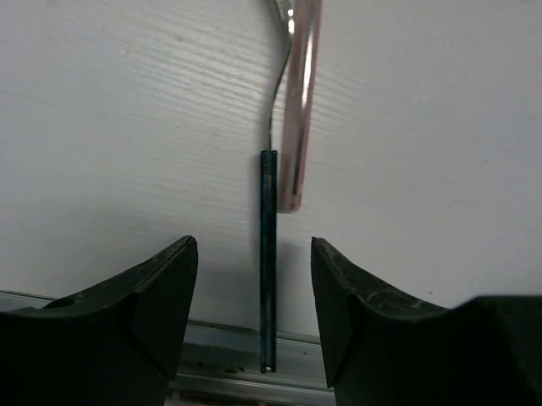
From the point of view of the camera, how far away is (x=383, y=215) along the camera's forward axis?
0.182 m

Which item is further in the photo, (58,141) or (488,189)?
(488,189)

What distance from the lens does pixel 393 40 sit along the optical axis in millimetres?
170

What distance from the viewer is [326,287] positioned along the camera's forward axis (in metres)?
0.110

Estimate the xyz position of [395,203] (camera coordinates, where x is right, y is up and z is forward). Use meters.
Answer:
(0.072, 0.002, 0.182)

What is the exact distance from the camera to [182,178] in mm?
160

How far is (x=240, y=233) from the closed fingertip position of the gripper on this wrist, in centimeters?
2.1

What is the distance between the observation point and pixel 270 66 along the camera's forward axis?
0.160 metres

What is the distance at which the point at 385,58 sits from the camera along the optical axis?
171mm

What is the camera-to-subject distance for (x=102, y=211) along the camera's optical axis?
0.511 ft

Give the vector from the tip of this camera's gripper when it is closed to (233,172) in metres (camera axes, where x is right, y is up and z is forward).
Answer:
(-0.010, 0.033, 0.015)

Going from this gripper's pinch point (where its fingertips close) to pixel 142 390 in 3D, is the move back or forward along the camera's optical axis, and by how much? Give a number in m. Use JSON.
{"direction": "back", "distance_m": 0.063}

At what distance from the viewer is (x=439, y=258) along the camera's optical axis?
19.2 cm

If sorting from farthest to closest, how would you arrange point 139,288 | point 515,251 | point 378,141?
1. point 515,251
2. point 378,141
3. point 139,288

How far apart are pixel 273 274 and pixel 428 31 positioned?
0.493 ft

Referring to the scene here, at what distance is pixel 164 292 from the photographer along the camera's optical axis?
0.103 meters

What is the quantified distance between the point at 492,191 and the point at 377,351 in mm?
177

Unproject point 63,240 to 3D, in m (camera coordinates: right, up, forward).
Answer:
(-0.094, -0.016, 0.154)

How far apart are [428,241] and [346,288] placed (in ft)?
0.412

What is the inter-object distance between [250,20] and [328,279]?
0.125 metres

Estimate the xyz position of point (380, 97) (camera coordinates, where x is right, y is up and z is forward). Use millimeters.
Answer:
(61, 57, 173)

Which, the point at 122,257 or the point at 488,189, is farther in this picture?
the point at 488,189

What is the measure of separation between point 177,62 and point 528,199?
0.699ft

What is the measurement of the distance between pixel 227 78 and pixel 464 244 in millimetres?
163

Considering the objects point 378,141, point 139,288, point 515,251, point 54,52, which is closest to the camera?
point 139,288

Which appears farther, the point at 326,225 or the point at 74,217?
the point at 326,225

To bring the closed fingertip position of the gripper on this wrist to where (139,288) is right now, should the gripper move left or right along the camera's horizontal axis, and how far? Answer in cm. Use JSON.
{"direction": "left", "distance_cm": 2.7}
